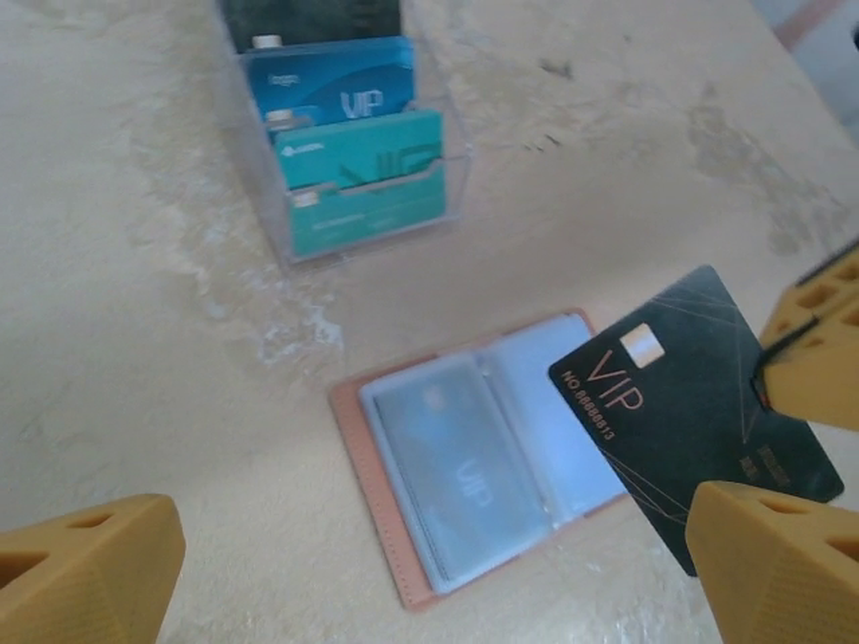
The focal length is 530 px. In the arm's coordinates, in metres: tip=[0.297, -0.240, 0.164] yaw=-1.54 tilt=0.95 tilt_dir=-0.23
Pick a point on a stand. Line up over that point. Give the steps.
Stand: pixel (450, 161)
Spot straight below the gripper: (308, 541)
Error right in the picture ~ 0.049 m
Error up in the picture ~ 0.184 m
Picture right, in the arm's axes = (cos(yaw), sin(yaw)) = (cos(-1.54), sin(-1.54)) = (0.031, -1.000)
Picture up, in the arm's axes = (-sin(yaw), cos(yaw)) = (1.000, 0.031)
Move = error right * picture right + error up * picture up = 0.049 * (0.031, -1.000) + 0.184 * (1.000, 0.031) = (0.186, -0.043) m
Goal = tip + move = (0.297, -0.240) + (0.186, -0.043) = (0.483, -0.283) m
Distance to move = sqrt(0.186**2 + (-0.043)**2) = 0.191 m
Already lined up (within 0.02 m)? 0.191 >= 0.02, so no
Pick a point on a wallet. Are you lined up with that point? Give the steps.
Wallet: pixel (391, 538)
Spot straight below the gripper: (308, 541)
Error right in the picture ~ 0.035 m
Error up in the picture ~ 0.002 m
Picture right, in the arm's axes = (cos(yaw), sin(yaw)) = (cos(-1.54), sin(-1.54)) = (0.031, -1.000)
Picture up, in the arm's axes = (-sin(yaw), cos(yaw)) = (1.000, 0.031)
Move = error right * picture right + error up * picture up = 0.035 * (0.031, -1.000) + 0.002 * (1.000, 0.031) = (0.003, -0.035) m
Goal = tip + move = (0.297, -0.240) + (0.003, -0.035) = (0.300, -0.275) m
Distance to move = sqrt(0.003**2 + (-0.035)**2) = 0.035 m
Lined up (within 0.02 m)? 0.035 >= 0.02, so no
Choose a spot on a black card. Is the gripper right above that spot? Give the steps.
Black card: pixel (691, 417)
Spot straight below the gripper: (308, 541)
Error right in the picture ~ 0.089 m
Error up in the picture ~ 0.030 m
Picture right, in the arm's axes = (cos(yaw), sin(yaw)) = (cos(-1.54), sin(-1.54)) = (0.031, -1.000)
Picture up, in the arm's axes = (-sin(yaw), cos(yaw)) = (1.000, 0.031)
Move = error right * picture right + error up * picture up = 0.089 * (0.031, -1.000) + 0.030 * (1.000, 0.031) = (0.033, -0.088) m
Goal = tip + move = (0.297, -0.240) + (0.033, -0.088) = (0.330, -0.328) m
Distance to move = sqrt(0.033**2 + (-0.088)**2) = 0.094 m
Lined up (within 0.02 m)? 0.094 >= 0.02, so no
